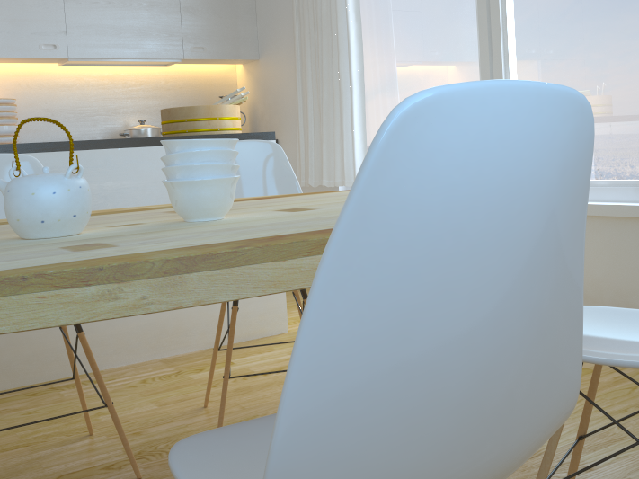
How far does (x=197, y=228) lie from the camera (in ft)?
4.51

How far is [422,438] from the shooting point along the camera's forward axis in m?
0.78

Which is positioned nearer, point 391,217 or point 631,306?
point 391,217

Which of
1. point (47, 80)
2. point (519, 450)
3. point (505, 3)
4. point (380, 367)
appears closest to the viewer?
point (380, 367)

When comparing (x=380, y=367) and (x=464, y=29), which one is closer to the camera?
(x=380, y=367)

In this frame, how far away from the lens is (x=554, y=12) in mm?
3627

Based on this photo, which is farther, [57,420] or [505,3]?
[505,3]

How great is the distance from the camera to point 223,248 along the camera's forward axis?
1.05 meters

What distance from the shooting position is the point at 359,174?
2.18ft

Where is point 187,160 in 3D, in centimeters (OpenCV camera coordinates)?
(-25, -15, 148)

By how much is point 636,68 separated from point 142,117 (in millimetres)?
3637

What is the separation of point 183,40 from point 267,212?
4.19 meters

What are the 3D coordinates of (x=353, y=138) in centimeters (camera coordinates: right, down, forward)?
(21, -61, 477)

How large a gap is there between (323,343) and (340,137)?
4234 mm

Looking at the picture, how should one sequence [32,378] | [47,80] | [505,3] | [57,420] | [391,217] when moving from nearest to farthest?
[391,217] → [57,420] → [32,378] → [505,3] → [47,80]

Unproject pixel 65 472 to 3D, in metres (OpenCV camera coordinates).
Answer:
(-0.71, 0.65, 2.26)

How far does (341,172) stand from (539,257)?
4.13m

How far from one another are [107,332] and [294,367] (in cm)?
277

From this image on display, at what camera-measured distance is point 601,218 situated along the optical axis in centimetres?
344

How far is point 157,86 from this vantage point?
5.85 meters

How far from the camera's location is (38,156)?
10.3 ft

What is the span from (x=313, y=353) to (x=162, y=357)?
2.87 m

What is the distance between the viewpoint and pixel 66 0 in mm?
5081
